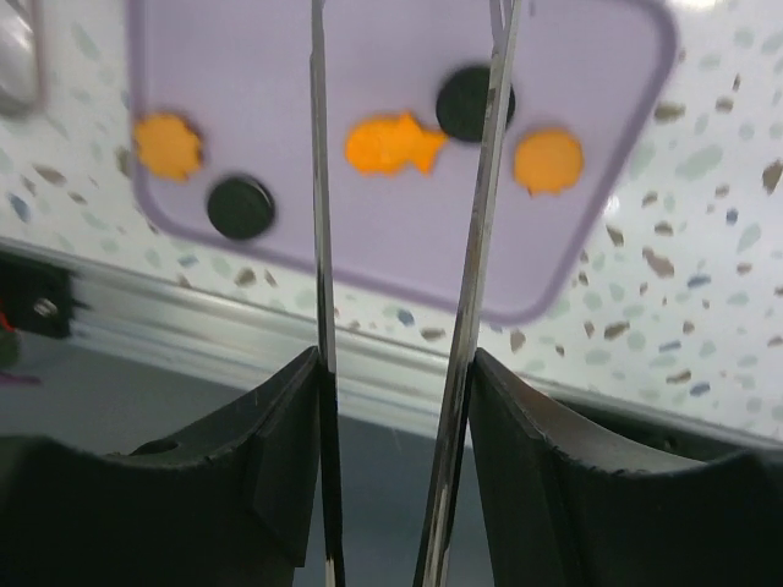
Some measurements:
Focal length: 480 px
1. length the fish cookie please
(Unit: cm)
6.2
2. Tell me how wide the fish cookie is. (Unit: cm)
3.6
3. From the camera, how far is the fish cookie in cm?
29.3
